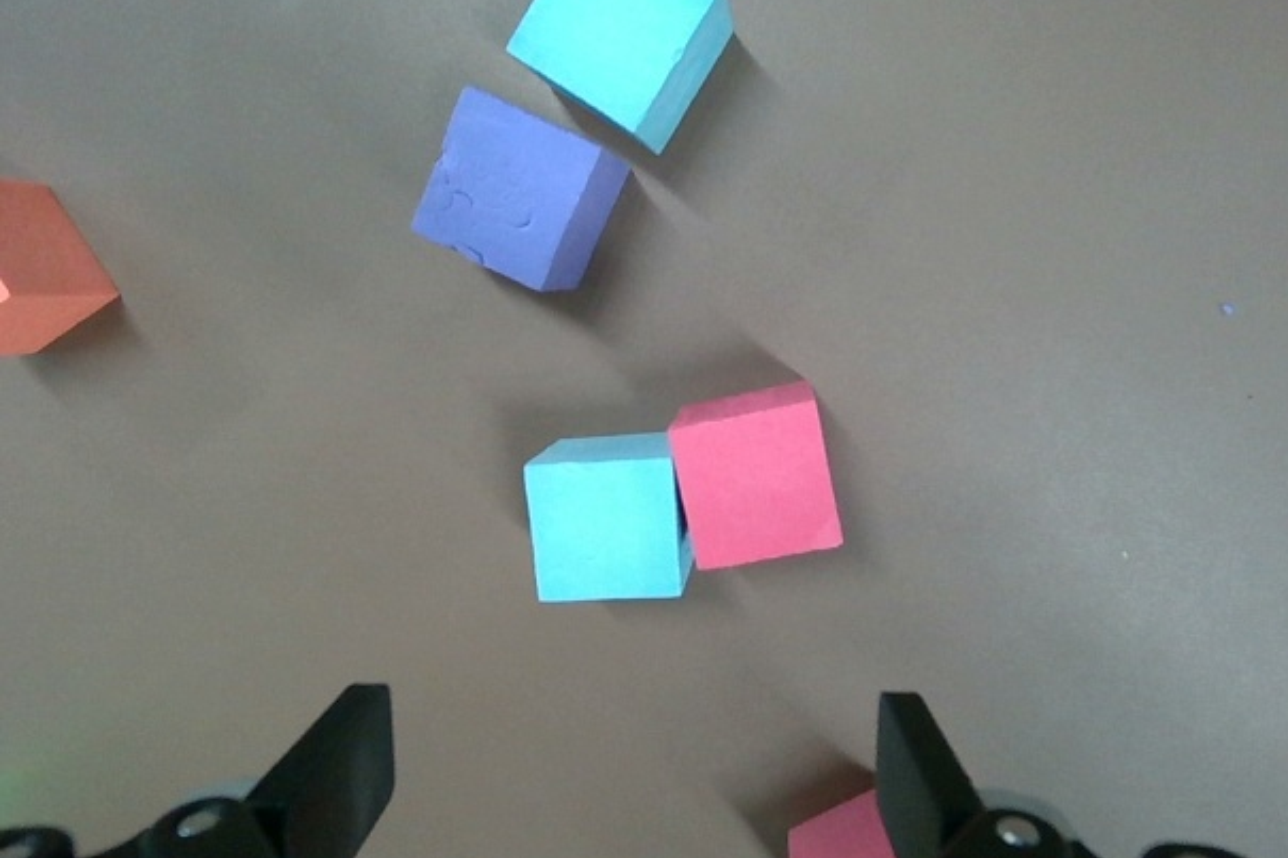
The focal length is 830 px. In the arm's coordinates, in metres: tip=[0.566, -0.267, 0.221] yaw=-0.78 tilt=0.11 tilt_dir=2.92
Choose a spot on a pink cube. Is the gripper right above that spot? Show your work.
Pink cube: pixel (750, 454)
Spot straight below the gripper: (702, 516)
Gap right in the picture ≈ 0.020 m
Gap up in the picture ≈ 0.025 m
Picture right, in the arm's axes = (cos(yaw), sin(yaw)) = (cos(-0.78), sin(-0.78)) = (0.711, -0.703)
Picture up, in the arm's axes = (-sin(yaw), cos(yaw)) = (0.703, 0.711)
Move = gap right × picture right + gap up × picture up = 0.020 × (0.711, -0.703) + 0.025 × (0.703, 0.711) = (0.032, 0.004) m
Target = tip + move = (0.566, -0.267) + (0.032, 0.004) = (0.598, -0.263) m
Distance to move = √(0.032² + 0.004²) = 0.032 m
Lined up (within 0.02 m)? 0.032 ≥ 0.02, so no
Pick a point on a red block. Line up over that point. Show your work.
Red block: pixel (54, 284)
Spot straight below the gripper: (702, 516)
Gap right in the picture ≈ -0.296 m
Gap up in the picture ≈ 0.099 m
Picture right, in the arm's axes = (cos(yaw), sin(yaw)) = (cos(-0.78), sin(-0.78)) = (0.711, -0.703)
Picture up, in the arm's axes = (-sin(yaw), cos(yaw)) = (0.703, 0.711)
Move = gap right × picture right + gap up × picture up = -0.296 × (0.711, -0.703) + 0.099 × (0.703, 0.711) = (-0.141, 0.278) m
Target = tip + move = (0.566, -0.267) + (-0.141, 0.278) = (0.425, 0.011) m
Distance to move = √((-0.141)² + 0.278²) = 0.312 m
Lined up to begin with (within 0.02 m)? 0.312 ≥ 0.02, so no
